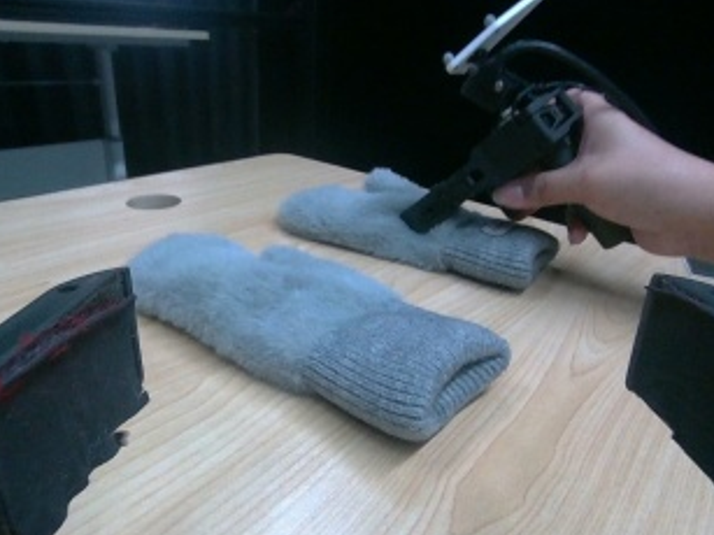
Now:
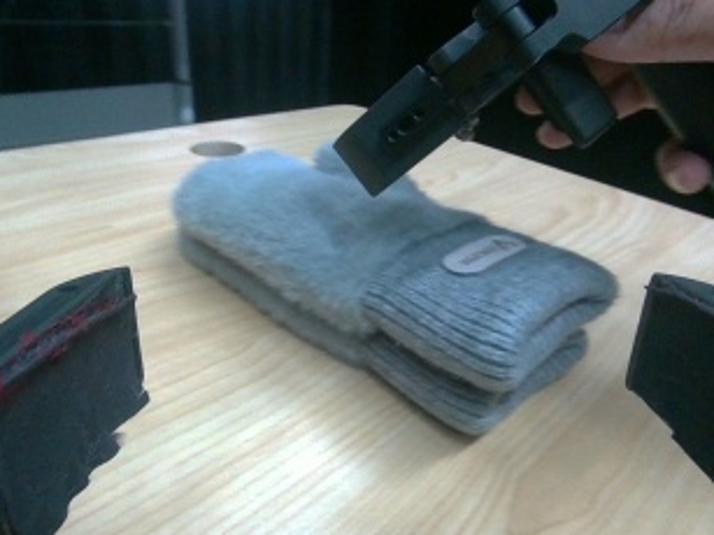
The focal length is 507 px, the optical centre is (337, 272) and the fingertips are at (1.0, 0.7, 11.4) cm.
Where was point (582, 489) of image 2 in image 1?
[514, 488]
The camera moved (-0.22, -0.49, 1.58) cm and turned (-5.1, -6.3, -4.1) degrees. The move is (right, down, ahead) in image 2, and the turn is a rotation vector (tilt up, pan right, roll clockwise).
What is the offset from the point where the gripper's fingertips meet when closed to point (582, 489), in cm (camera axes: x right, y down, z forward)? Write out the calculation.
In image 1: (514, 488)
Lens distortion: small
Corrected for the turn = (514, 488) rotated by (5.1, 6.3, 4.1) degrees = (557, 459)
Parallax in y = 459 - 489 = -30 px
Pixels from centre = 459 - 272 = 187 px
Depth = (focal length * move down - pixels from centre * move ahead) / parallax = (507 * (-0.49) - 187 * 1.58) / (-30) = (-248.43 - 295.46) / (-30) = -543.89 / (-30) = 18.1 cm
Right of the camera = (x - centre x) * depth / focal length = (582 - 337) * 18.1 / 507 = 8.7 cm
Down from the camera = (y - centre y) * depth / focal length = (489 - 272) * 18.1 / 507 = 7.7 cm
Offset = (right, down, depth) - fingertips = (8.7, 7.7, 18.1) - (1.0, 0.7, 11.4) = (7.7, 7.0, 6.7) cm
Would the fingertips close on that exact spot? no
